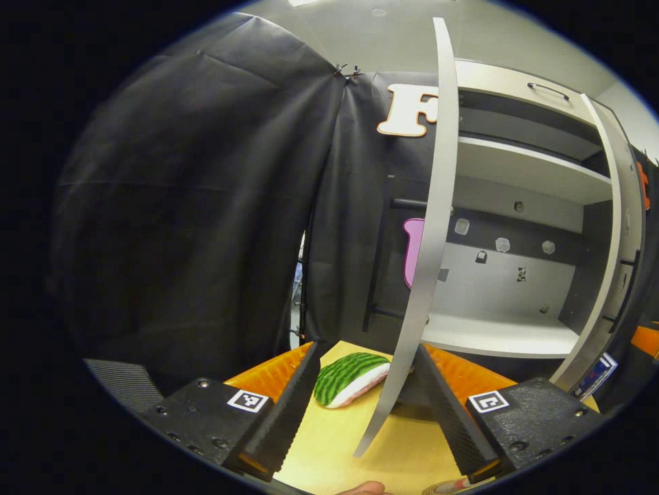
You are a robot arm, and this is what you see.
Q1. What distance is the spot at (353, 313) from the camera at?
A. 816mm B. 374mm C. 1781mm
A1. A

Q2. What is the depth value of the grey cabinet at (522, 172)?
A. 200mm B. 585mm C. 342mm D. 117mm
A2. C

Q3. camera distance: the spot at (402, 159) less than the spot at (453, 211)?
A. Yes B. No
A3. B

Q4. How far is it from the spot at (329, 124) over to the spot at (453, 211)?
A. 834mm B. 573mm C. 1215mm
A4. B

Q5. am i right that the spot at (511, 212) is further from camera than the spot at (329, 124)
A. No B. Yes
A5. A

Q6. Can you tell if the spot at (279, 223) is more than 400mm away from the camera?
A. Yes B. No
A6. A

